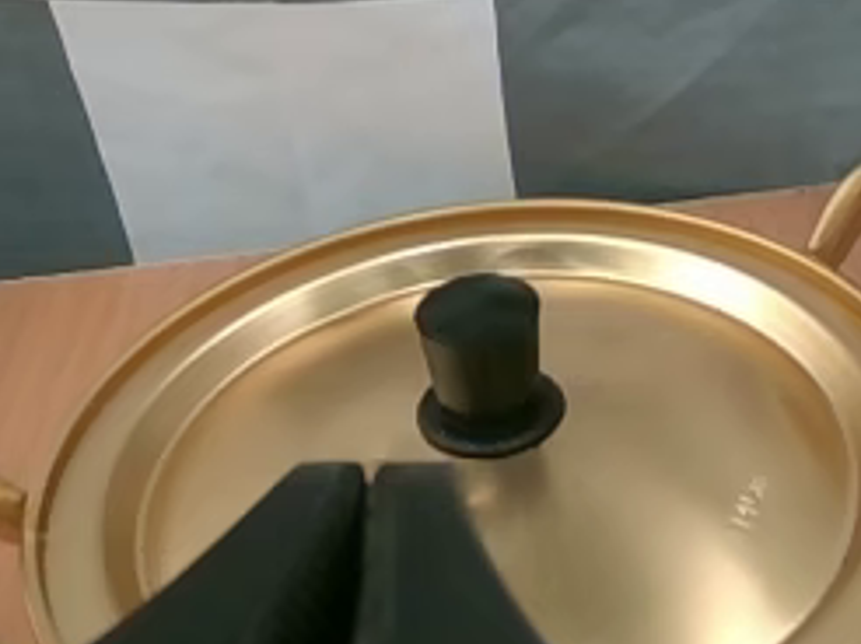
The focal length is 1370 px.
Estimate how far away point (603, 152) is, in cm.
46.7
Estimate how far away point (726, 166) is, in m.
0.47
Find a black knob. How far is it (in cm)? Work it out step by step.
Position in the image: (488, 365)
Edges: (486, 274), (493, 456)
Size in the image = sqrt((493 - 486)^2 + (456 - 274)^2) = 182 px
Physical size ≈ 3.2 cm
Distance = focal length * physical size / size in the image = 1370 * 3.2 / 182 = 24.1 cm
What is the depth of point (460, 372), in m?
0.24
